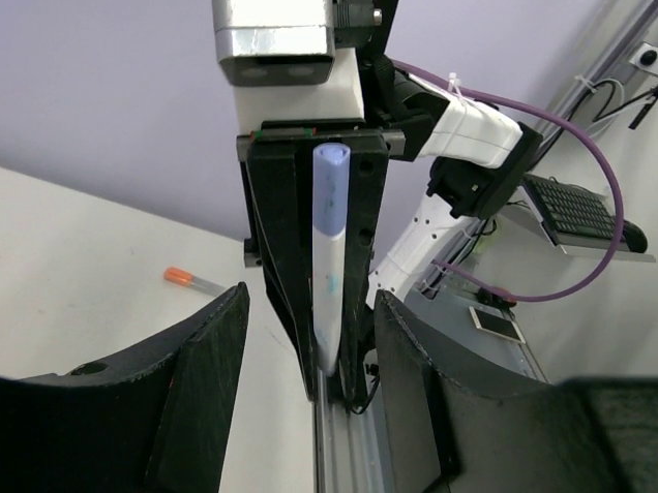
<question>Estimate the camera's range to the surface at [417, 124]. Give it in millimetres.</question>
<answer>That's 285 mm.</answer>
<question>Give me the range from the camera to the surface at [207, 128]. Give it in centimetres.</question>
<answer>Approximately 75.4 cm.</answer>
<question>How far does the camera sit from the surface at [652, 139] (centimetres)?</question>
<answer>Depth: 91.6 cm.</answer>
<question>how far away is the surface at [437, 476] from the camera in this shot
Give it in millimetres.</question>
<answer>71 mm.</answer>
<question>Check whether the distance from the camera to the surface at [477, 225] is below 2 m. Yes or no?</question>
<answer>Yes.</answer>
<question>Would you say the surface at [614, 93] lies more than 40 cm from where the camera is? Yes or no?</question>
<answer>Yes.</answer>
